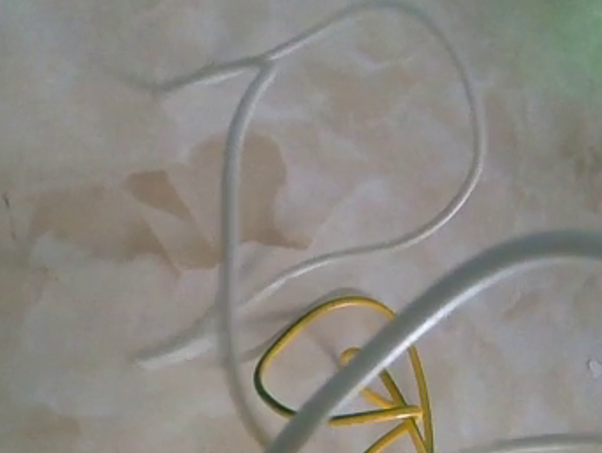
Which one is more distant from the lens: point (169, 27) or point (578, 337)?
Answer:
Point (578, 337).
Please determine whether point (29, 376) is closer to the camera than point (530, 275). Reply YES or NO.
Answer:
YES.
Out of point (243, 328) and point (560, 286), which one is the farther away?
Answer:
Point (560, 286).
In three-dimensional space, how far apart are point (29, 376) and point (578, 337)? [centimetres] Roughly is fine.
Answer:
About 18 centimetres.
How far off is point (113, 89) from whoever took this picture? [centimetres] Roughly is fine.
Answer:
About 13 centimetres.
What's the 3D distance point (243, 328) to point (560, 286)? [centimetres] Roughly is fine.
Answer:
About 13 centimetres.
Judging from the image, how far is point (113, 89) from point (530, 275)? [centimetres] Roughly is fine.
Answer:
About 14 centimetres.
